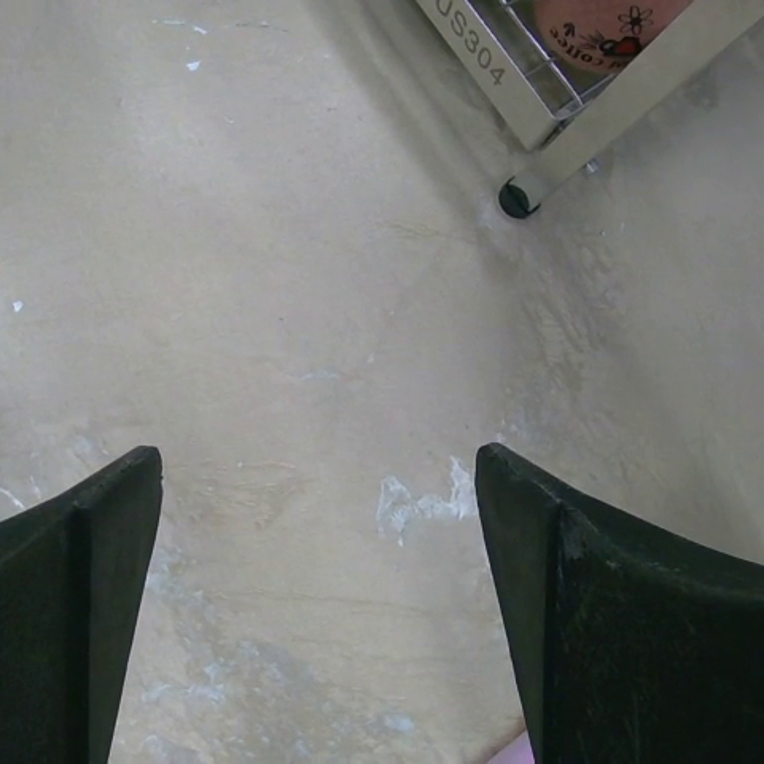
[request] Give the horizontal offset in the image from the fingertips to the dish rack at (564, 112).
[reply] right by 11 centimeters
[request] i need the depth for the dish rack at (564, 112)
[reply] 29 centimeters
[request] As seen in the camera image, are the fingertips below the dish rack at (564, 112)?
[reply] yes
